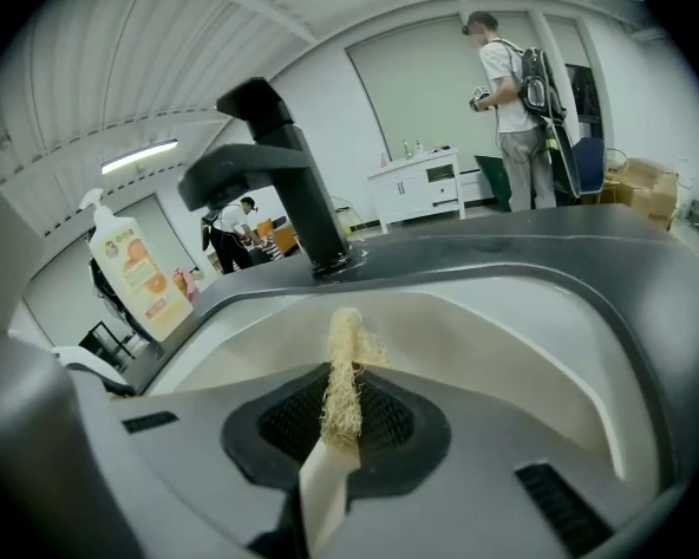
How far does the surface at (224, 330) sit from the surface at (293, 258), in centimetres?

About 15.8 centimetres.

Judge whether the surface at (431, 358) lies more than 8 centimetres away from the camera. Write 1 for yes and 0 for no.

1

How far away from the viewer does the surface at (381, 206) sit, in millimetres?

About 2113 millimetres.

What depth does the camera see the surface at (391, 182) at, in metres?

About 1.898 metres.

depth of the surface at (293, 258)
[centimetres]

About 29.4 centimetres.

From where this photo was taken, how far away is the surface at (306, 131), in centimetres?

About 216.9 centimetres.

